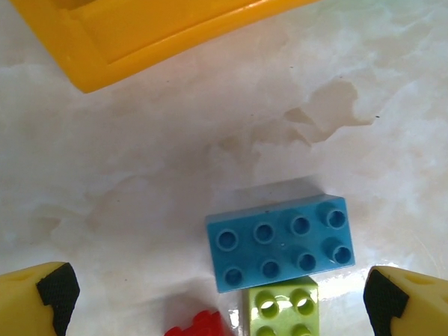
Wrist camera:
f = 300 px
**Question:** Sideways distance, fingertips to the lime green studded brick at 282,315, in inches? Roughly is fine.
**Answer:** Right: 1 inch.

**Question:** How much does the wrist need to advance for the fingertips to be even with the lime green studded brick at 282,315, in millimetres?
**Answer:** 20 millimetres.

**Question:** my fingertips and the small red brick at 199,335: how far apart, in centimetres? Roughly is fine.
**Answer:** 5 centimetres.

